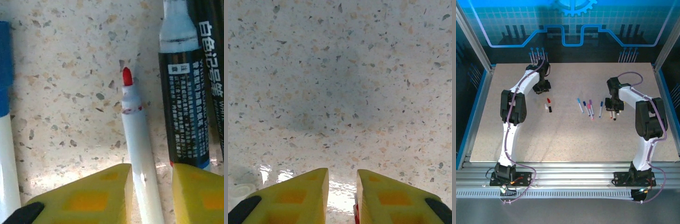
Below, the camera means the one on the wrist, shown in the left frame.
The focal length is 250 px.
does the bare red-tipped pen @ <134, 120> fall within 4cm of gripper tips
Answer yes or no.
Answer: yes
